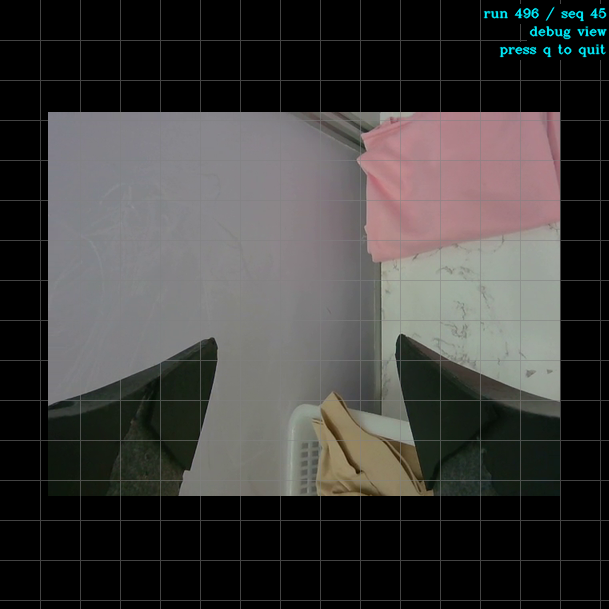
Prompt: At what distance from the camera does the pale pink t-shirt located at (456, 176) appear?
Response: It's roughly 32.7 cm from the lens.

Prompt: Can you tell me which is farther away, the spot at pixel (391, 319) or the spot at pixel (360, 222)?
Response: The spot at pixel (360, 222) is the more distant one.

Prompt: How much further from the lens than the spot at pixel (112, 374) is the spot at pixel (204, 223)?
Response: 6.2 cm farther.

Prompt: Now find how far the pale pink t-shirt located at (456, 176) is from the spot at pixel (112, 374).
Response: That's roughly 39.3 cm.

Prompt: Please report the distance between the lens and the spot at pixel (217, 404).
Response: I'd estimate 34.1 cm.

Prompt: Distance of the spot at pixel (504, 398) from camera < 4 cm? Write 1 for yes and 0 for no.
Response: 0

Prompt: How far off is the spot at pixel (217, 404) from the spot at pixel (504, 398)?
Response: Around 31.5 cm, point to point.

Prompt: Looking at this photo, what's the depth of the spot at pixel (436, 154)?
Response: Its depth is about 34.7 cm.

